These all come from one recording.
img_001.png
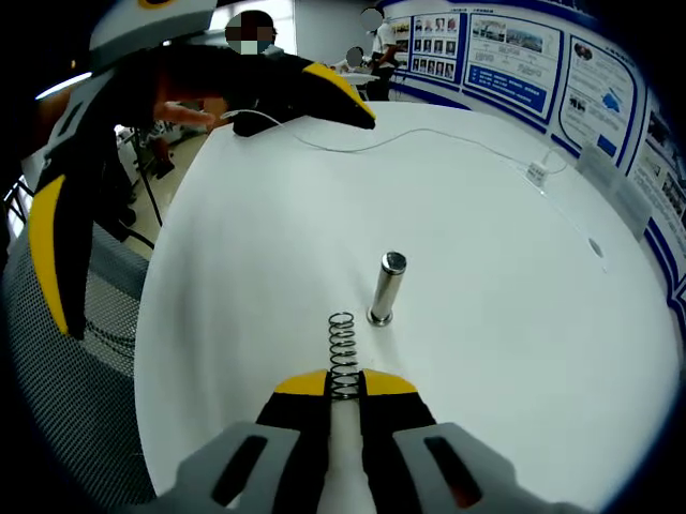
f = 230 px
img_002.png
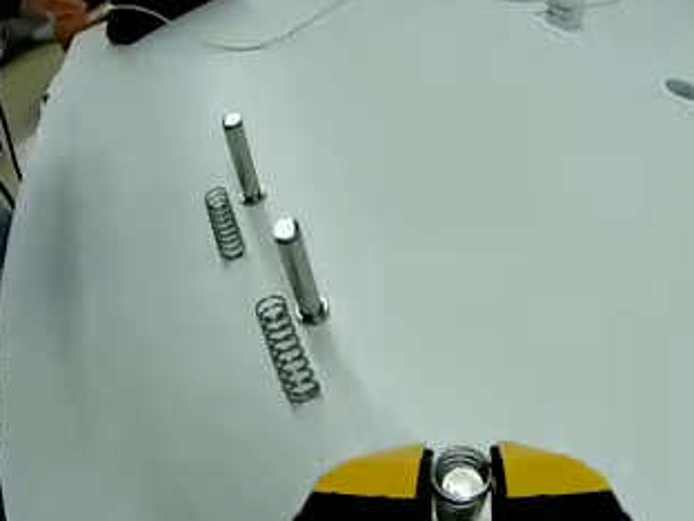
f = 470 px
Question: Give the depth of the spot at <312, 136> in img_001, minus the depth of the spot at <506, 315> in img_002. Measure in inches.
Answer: 5.5

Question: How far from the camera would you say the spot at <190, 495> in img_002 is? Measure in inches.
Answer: 6.9

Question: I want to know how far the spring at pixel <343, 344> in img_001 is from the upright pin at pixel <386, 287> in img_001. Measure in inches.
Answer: 2.0

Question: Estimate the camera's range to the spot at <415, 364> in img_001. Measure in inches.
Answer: 4.9

